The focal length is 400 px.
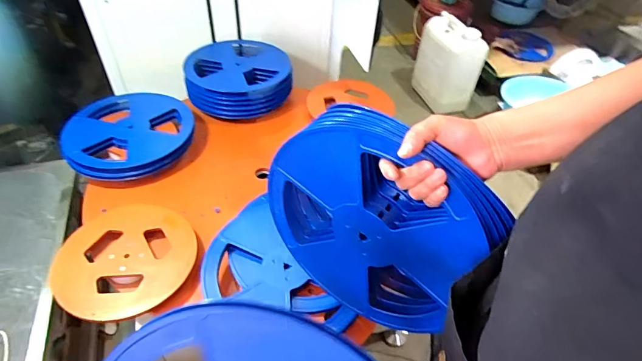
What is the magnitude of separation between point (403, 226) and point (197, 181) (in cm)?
66.6

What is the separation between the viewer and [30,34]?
1.483m

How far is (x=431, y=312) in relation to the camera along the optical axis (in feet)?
1.767

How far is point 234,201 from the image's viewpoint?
1014 millimetres

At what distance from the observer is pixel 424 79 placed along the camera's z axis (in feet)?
6.295

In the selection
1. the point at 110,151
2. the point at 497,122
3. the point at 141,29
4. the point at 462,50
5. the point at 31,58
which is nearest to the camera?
the point at 497,122

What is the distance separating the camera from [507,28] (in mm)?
2228

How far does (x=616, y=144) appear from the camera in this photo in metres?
0.242

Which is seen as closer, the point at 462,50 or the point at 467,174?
the point at 467,174

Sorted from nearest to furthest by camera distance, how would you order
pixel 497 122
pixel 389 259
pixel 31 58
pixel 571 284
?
pixel 571 284, pixel 497 122, pixel 389 259, pixel 31 58

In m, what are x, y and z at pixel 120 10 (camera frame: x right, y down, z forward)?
(-0.623, -0.529, 1.227)

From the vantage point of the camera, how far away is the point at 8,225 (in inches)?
36.02

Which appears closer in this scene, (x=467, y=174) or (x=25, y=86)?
(x=467, y=174)

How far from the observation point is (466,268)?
0.474 metres

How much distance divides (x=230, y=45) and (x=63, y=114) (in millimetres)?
1049

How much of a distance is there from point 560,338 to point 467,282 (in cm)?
18.8

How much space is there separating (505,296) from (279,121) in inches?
39.78

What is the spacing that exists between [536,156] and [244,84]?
845 millimetres

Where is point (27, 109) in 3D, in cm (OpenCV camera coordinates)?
(-125.5, -30.5, 168.9)

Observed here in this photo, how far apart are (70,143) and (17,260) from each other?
0.290 m

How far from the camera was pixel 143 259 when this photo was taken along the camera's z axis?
2.651 ft

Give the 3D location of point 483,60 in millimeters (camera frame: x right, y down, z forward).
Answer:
(757, -561, 1848)

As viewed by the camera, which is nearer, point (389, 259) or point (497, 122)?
point (497, 122)
